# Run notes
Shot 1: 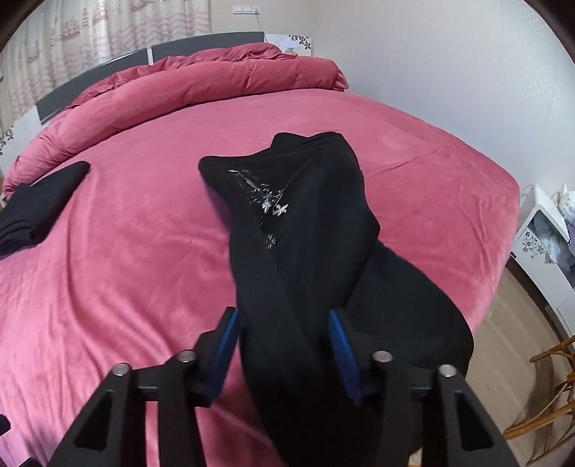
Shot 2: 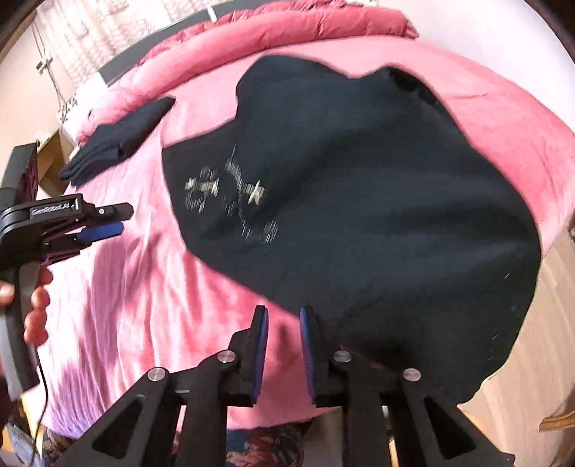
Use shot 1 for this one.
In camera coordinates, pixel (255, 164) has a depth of 13.0 inches.
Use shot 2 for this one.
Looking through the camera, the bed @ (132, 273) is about 8.6 inches away.
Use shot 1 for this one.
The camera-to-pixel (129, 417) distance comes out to 1.5 inches.
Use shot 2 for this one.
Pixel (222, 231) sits 7.9 inches from the camera.
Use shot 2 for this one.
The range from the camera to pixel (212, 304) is 7.1 inches.
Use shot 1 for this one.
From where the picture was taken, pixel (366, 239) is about 7.5 inches away.
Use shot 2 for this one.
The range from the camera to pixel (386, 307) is 5.3 inches.
